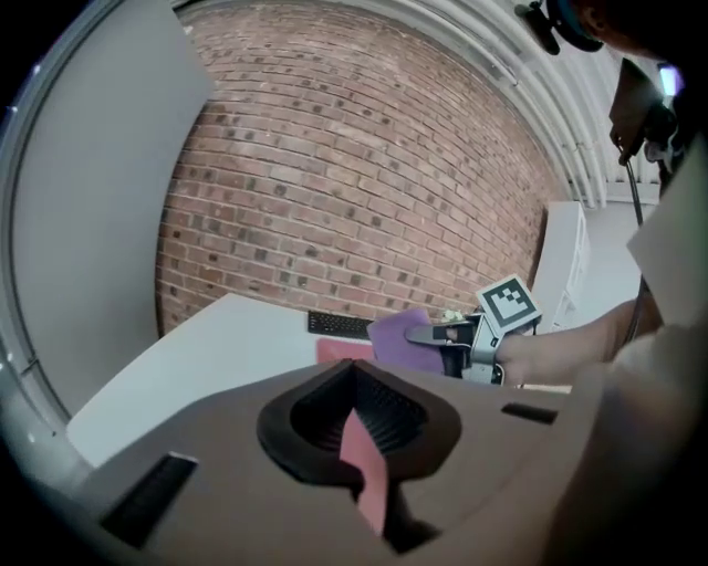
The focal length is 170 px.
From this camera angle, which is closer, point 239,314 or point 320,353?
point 320,353

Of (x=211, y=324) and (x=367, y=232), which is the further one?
(x=367, y=232)

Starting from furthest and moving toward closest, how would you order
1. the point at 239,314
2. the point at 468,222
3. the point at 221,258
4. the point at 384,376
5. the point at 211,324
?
the point at 468,222, the point at 221,258, the point at 239,314, the point at 211,324, the point at 384,376

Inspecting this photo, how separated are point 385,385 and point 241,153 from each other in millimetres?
741

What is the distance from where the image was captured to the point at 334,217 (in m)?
0.567

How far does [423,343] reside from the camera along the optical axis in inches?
9.18

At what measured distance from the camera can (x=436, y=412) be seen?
0.157 feet

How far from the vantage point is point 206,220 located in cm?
46.6

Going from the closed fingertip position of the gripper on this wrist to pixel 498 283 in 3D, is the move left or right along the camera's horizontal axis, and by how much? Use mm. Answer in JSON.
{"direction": "right", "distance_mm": 181}

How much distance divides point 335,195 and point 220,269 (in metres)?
0.497

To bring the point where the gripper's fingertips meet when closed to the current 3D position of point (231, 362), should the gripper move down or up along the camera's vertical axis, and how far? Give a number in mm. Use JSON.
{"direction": "down", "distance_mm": 110}

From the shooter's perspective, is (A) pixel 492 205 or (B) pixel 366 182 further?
(A) pixel 492 205

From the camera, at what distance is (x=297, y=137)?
46.7 cm

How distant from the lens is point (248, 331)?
0.388 m

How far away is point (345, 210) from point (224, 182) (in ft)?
1.485

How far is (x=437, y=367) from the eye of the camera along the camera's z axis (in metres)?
0.216

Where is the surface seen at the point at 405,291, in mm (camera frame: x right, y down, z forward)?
(232, 47, 702)

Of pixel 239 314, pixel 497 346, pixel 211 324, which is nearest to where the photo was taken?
pixel 497 346

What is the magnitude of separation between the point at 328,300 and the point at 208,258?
0.480 m

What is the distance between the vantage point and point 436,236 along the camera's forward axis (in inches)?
26.42

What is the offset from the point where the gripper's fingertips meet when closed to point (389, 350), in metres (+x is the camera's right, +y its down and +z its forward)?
(0.056, 0.065, 0.154)

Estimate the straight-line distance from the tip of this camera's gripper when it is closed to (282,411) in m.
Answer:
0.069

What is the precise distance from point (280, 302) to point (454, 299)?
818 millimetres

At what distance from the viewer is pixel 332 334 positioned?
0.501 meters

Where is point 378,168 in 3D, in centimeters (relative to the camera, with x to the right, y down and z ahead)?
(10.1, -42.1, 55.4)

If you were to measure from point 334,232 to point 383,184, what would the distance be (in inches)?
10.39

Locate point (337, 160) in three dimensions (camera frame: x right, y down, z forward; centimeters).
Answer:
(-5.0, -42.7, 51.9)
